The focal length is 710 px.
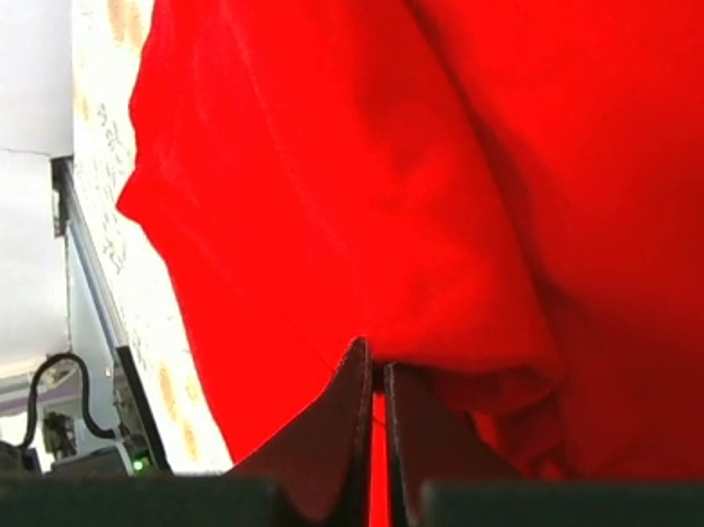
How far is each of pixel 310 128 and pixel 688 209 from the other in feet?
0.240

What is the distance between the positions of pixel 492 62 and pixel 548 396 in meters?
0.061

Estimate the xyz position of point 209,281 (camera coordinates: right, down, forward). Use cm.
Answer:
(-5.3, 0.7, 26.5)

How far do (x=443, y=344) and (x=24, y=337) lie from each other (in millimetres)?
768

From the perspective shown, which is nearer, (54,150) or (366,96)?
(366,96)

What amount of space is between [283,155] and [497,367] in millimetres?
64

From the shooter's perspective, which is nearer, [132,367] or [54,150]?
[132,367]

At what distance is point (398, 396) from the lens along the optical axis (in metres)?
0.108

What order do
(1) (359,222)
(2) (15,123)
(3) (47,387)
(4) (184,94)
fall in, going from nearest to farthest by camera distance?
1. (1) (359,222)
2. (4) (184,94)
3. (2) (15,123)
4. (3) (47,387)

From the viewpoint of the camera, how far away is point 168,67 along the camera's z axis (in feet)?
0.956

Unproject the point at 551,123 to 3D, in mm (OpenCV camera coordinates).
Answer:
(34, -24, 118)

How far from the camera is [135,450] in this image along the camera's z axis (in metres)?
0.479

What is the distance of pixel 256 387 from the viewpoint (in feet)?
0.786

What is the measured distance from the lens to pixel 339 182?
137 mm

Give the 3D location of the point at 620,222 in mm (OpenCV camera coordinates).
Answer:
(42, -6, 108)

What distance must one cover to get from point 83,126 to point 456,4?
455 mm

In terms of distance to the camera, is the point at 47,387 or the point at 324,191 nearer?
the point at 324,191

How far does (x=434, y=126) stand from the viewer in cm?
13.2

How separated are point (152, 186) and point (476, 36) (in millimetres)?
214

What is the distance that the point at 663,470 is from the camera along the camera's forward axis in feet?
0.352

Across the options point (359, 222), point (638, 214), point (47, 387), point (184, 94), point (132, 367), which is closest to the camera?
point (638, 214)

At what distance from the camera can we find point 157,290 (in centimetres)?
40.5

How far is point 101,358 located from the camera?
0.624 meters
